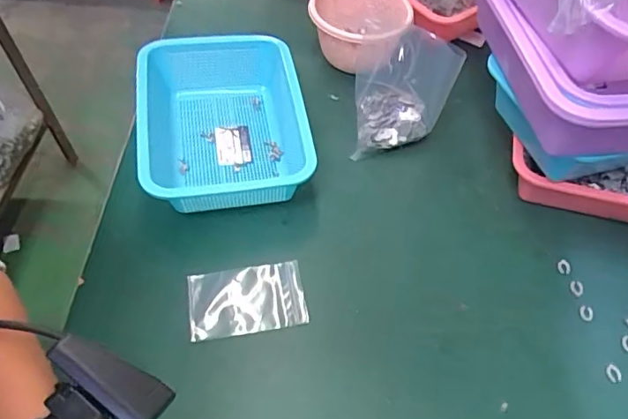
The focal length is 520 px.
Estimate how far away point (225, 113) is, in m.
0.611
